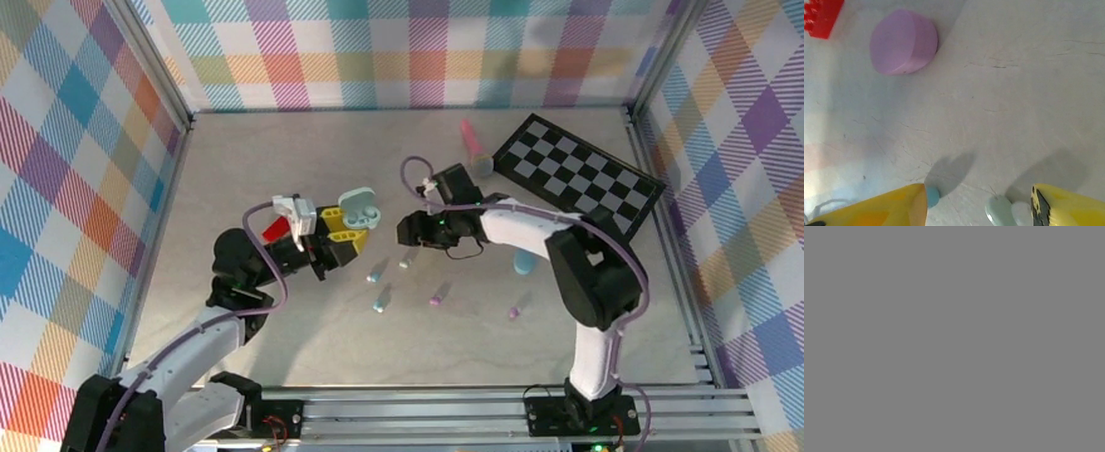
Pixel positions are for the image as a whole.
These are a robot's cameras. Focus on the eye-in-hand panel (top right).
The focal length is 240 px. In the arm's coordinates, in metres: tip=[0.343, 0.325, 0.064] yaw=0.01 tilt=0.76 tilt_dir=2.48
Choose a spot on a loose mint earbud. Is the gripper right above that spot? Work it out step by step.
Loose mint earbud: pixel (999, 213)
Going straight down, the gripper lands at: (1030, 167)
Gap right in the image: about -0.014 m
Gap up in the image: about -0.026 m
Image right, in the arm's axes = (cos(yaw), sin(yaw)) = (cos(0.01), sin(0.01)) = (1.000, 0.010)
Image up, in the arm's axes = (-sin(yaw), cos(yaw)) = (-0.010, 1.000)
Move = gap right * image right + gap up * image up = -0.014 * (1.000, 0.010) + (-0.026) * (-0.010, 1.000) = (-0.014, -0.026) m
Goal = tip + move = (0.343, 0.325) + (-0.014, -0.026) = (0.329, 0.299) m
Distance to move = sqrt((-0.014)^2 + (-0.026)^2) = 0.030 m
Lined up (within 0.02 m)? 0.030 >= 0.02, so no
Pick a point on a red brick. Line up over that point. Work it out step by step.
Red brick: pixel (822, 7)
Going straight down, the gripper lands at: (1030, 167)
Gap right in the image: about -0.230 m
Gap up in the image: about 0.144 m
Image right, in the arm's axes = (cos(yaw), sin(yaw)) = (cos(0.01), sin(0.01)) = (1.000, 0.010)
Image up, in the arm's axes = (-sin(yaw), cos(yaw)) = (-0.010, 1.000)
Move = gap right * image right + gap up * image up = -0.230 * (1.000, 0.010) + 0.144 * (-0.010, 1.000) = (-0.231, 0.142) m
Goal = tip + move = (0.343, 0.325) + (-0.231, 0.142) = (0.112, 0.467) m
Distance to move = sqrt((-0.231)^2 + 0.142^2) = 0.271 m
Lined up before the move (within 0.02 m)? 0.271 >= 0.02, so no
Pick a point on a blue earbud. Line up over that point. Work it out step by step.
Blue earbud: pixel (933, 195)
Going straight down, the gripper lands at: (1030, 167)
Gap right in the image: about -0.076 m
Gap up in the image: about -0.031 m
Image right, in the arm's axes = (cos(yaw), sin(yaw)) = (cos(0.01), sin(0.01)) = (1.000, 0.010)
Image up, in the arm's axes = (-sin(yaw), cos(yaw)) = (-0.010, 1.000)
Move = gap right * image right + gap up * image up = -0.076 * (1.000, 0.010) + (-0.031) * (-0.010, 1.000) = (-0.076, -0.032) m
Goal = tip + move = (0.343, 0.325) + (-0.076, -0.032) = (0.267, 0.293) m
Distance to move = sqrt((-0.076)^2 + (-0.032)^2) = 0.082 m
Lined up before the move (within 0.02 m)? 0.082 >= 0.02, so no
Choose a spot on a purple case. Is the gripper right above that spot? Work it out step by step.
Purple case: pixel (903, 41)
Going straight down, the gripper lands at: (1030, 167)
Gap right in the image: about -0.078 m
Gap up in the image: about 0.079 m
Image right, in the arm's axes = (cos(yaw), sin(yaw)) = (cos(0.01), sin(0.01)) = (1.000, 0.010)
Image up, in the arm's axes = (-sin(yaw), cos(yaw)) = (-0.010, 1.000)
Move = gap right * image right + gap up * image up = -0.078 * (1.000, 0.010) + 0.079 * (-0.010, 1.000) = (-0.079, 0.078) m
Goal = tip + move = (0.343, 0.325) + (-0.079, 0.078) = (0.264, 0.403) m
Distance to move = sqrt((-0.079)^2 + 0.078^2) = 0.111 m
Lined up (within 0.02 m)? 0.111 >= 0.02, so no
